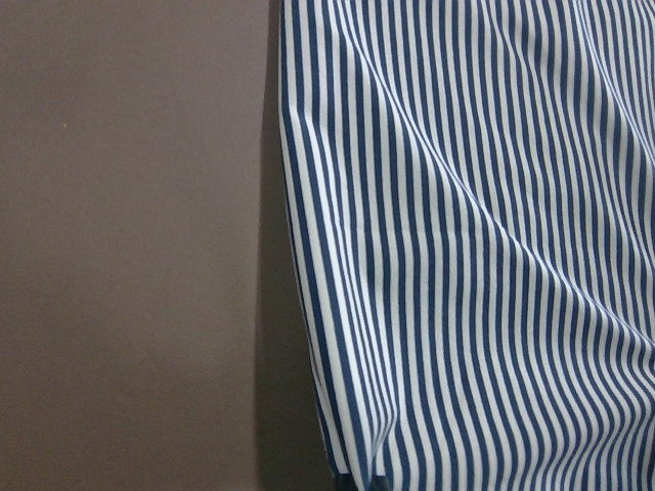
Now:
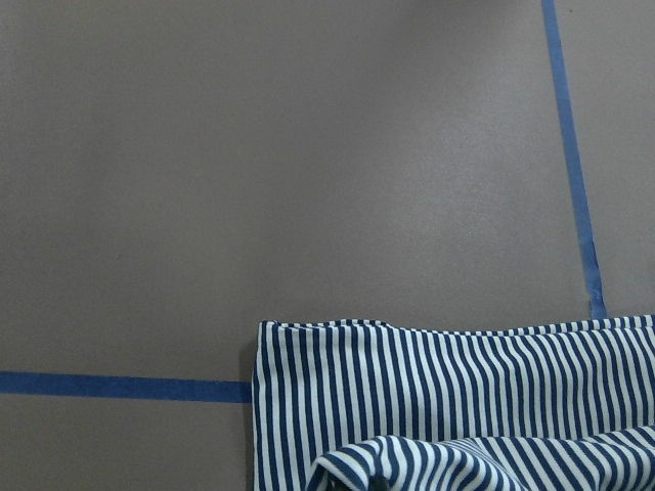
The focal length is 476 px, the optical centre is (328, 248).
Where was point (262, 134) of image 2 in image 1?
out of view
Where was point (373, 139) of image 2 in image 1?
out of view
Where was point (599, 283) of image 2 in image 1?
out of view
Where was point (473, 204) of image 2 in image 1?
out of view
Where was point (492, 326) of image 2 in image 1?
out of view
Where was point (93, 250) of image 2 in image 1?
out of view
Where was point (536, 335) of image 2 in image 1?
out of view
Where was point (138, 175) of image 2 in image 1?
out of view
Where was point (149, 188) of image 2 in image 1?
out of view
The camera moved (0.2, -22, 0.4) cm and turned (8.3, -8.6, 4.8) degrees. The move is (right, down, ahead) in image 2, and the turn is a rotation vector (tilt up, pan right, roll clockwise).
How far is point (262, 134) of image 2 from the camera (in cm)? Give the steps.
Same point in image 1: out of view, so can't triangulate
Estimated depth ≈ 28.2 cm
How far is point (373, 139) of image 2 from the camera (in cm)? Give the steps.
Same point in image 1: out of view, so can't triangulate
Estimated depth ≈ 28.9 cm
